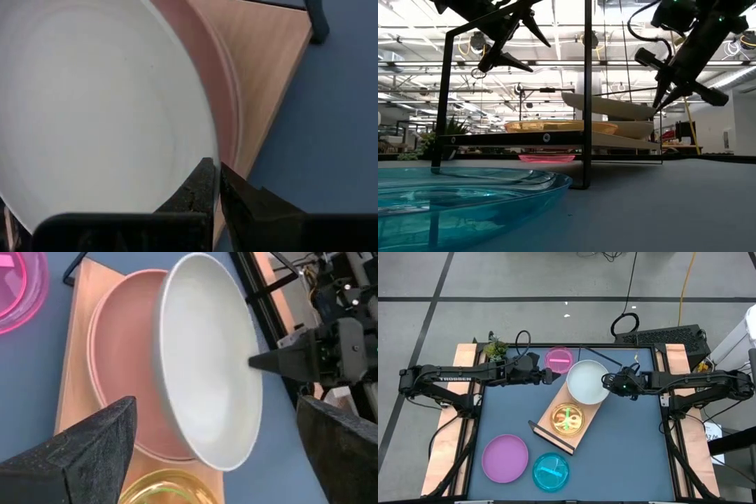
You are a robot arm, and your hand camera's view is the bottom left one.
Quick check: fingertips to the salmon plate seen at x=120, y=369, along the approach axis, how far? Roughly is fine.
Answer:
6 inches.
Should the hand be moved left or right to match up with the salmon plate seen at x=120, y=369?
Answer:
Left.
